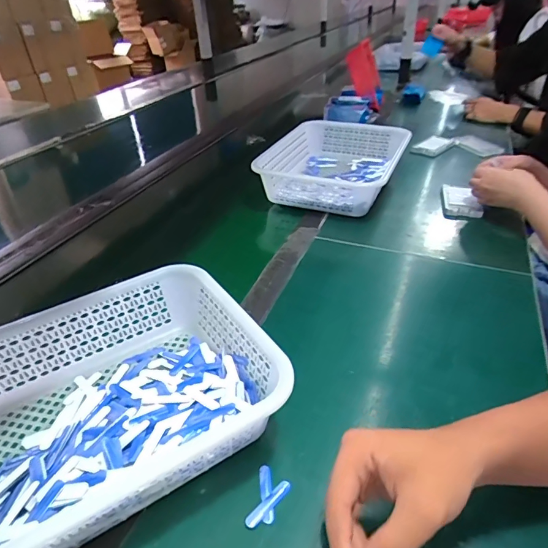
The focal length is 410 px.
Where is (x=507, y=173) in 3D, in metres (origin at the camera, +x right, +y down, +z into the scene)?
(0.439, -0.189, 0.778)

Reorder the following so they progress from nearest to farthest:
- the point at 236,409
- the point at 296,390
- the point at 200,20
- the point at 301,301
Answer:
the point at 236,409 → the point at 296,390 → the point at 301,301 → the point at 200,20

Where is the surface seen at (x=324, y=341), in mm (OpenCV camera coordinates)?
(66, 87, 538)

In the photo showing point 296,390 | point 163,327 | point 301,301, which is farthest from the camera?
point 301,301

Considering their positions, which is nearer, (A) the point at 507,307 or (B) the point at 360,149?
(A) the point at 507,307

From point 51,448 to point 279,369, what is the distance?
0.241 metres

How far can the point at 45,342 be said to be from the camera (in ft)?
1.575

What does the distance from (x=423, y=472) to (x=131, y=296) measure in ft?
1.261

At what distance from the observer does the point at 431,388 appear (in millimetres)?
468

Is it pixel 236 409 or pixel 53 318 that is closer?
pixel 236 409

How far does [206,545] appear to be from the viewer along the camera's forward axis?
0.340 m

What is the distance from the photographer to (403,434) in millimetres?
306

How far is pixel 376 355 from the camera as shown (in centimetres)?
50.7

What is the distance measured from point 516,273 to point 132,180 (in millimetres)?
909

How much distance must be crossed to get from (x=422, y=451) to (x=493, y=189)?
61.5 centimetres

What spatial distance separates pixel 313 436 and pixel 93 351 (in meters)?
0.287

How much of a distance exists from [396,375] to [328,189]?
16.24 inches

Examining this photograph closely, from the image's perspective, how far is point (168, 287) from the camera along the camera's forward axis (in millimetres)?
534

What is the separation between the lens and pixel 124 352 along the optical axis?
0.531 meters

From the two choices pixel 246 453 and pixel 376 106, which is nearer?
pixel 246 453

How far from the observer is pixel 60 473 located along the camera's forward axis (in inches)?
14.55

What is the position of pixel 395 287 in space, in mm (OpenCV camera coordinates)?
(184, 20, 626)

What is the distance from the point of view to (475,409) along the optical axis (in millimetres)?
447
